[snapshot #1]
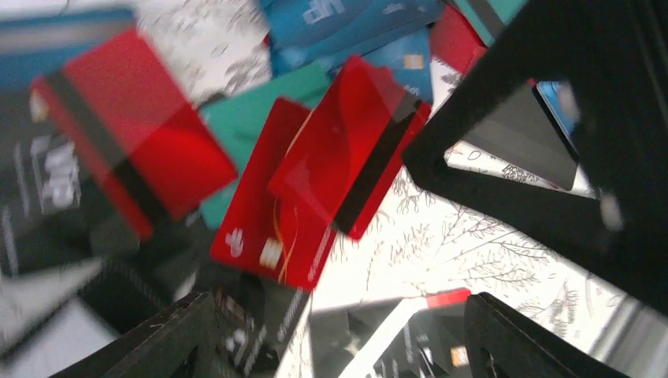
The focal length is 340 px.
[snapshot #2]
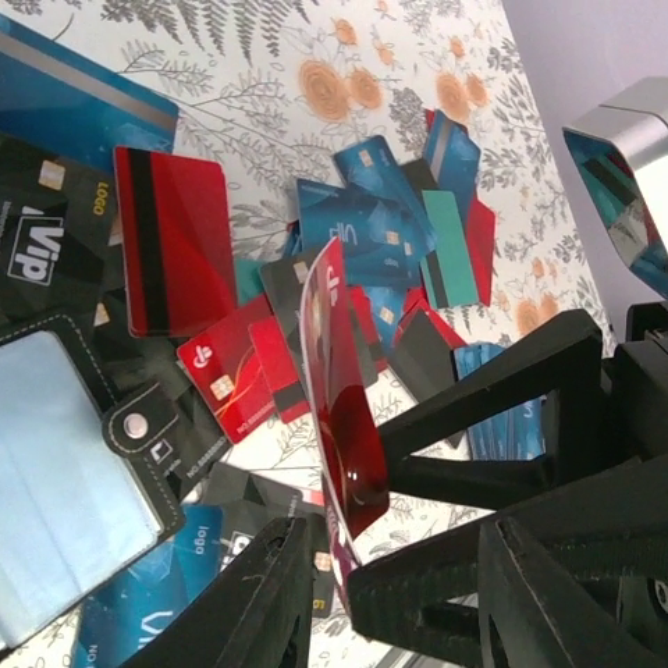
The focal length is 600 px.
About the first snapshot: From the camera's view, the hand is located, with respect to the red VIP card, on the right.
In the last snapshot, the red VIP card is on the left.
